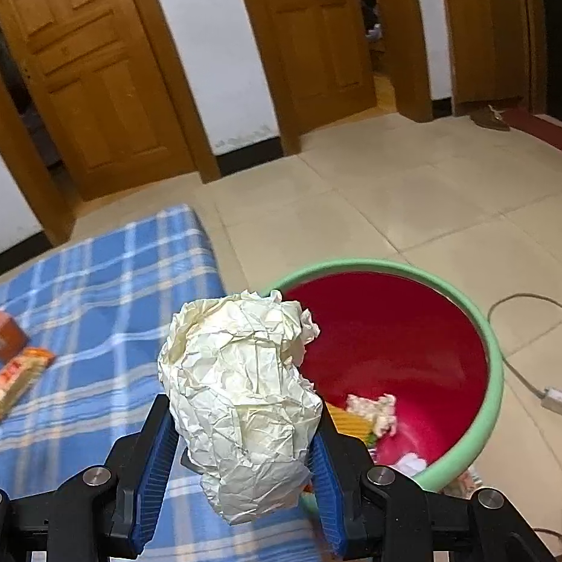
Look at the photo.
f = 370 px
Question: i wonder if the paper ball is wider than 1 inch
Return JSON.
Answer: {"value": true}

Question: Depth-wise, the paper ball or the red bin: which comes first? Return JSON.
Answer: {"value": "paper ball"}

